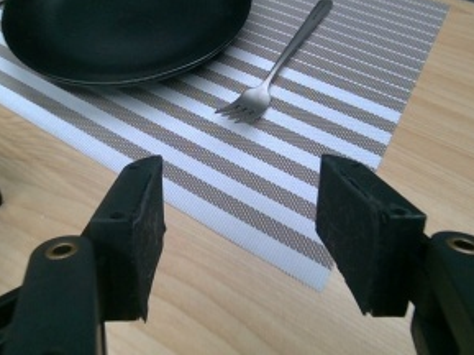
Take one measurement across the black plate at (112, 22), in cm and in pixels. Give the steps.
Physical span ≈ 19.9 cm
Edge pixels: (2, 23), (243, 23)
Span in pixels = 243 - 2 = 241 px
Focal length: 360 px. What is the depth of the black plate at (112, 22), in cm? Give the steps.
Distance from the camera = focal length · physical span / span in pixels = 360 · 19.9 / 241 = 29.7 cm
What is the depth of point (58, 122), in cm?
26.9
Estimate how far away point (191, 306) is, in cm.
19.7
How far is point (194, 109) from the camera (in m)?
0.271
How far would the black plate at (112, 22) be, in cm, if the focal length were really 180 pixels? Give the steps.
Distance from the camera = focal length · physical span / span in pixels = 180 · 19.9 / 241 = 14.9 cm
